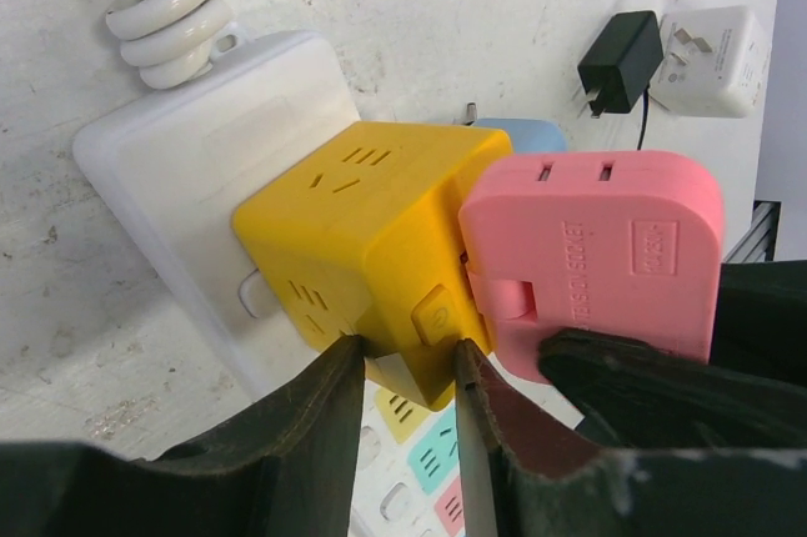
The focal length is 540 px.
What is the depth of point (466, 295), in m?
0.144
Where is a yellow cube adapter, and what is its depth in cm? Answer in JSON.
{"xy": [374, 229], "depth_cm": 12.2}
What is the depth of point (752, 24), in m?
0.334
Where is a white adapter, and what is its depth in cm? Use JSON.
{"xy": [711, 60], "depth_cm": 34.1}
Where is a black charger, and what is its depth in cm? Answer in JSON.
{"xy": [621, 60], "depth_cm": 29.9}
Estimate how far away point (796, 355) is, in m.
0.140
